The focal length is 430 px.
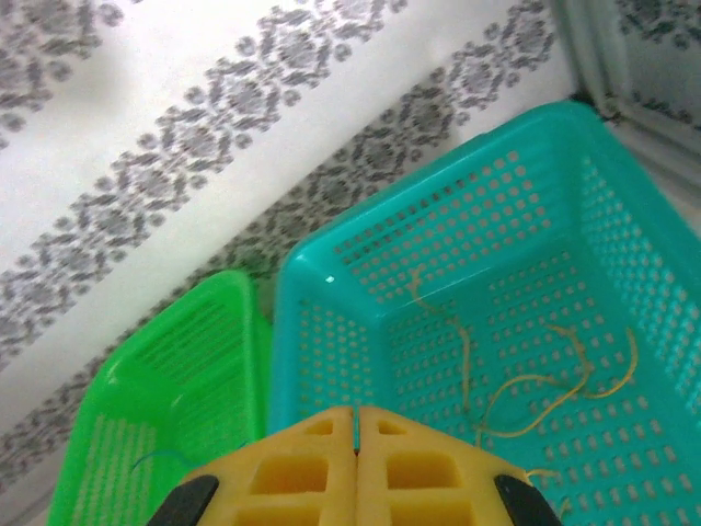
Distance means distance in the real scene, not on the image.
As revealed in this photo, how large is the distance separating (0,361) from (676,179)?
69.5 centimetres

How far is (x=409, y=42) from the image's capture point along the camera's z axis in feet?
1.248

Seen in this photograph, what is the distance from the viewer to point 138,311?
488mm

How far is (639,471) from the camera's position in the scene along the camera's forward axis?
0.242 meters

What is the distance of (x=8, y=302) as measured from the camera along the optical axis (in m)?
0.437

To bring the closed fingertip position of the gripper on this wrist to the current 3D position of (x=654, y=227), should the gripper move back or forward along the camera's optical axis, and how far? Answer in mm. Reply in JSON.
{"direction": "forward", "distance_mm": 121}

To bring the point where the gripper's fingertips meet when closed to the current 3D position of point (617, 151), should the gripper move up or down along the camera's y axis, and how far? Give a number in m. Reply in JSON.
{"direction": "up", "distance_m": 0.101}

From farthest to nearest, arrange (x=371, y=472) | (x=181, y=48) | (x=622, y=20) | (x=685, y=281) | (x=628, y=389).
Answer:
(x=622, y=20), (x=181, y=48), (x=628, y=389), (x=685, y=281), (x=371, y=472)

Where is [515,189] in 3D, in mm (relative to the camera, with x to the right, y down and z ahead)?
(124, -59, 324)

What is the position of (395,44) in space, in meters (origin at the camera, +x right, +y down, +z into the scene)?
(0.040, -0.197, 0.379)

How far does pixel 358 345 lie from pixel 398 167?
0.649 ft

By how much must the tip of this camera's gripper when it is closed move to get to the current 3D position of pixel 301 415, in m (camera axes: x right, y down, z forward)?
(-0.034, 0.067, 0.203)

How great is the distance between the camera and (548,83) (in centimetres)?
44.3

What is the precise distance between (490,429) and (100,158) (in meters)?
0.386

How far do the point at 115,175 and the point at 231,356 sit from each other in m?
0.233

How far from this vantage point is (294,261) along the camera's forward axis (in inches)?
14.52

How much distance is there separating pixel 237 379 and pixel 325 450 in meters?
0.450

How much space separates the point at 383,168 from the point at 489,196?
0.503ft

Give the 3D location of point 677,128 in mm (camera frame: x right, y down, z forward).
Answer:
(286, -122, 373)

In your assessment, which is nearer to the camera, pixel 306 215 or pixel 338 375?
pixel 338 375

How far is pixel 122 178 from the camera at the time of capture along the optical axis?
15.33 inches

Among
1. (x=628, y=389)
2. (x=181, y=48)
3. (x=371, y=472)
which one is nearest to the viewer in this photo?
(x=371, y=472)

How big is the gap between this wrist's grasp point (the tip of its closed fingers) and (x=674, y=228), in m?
0.199

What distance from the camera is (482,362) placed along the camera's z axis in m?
0.331

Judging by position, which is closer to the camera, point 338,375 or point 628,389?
point 628,389

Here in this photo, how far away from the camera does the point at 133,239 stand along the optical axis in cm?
43.0

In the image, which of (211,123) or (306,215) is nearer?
(211,123)
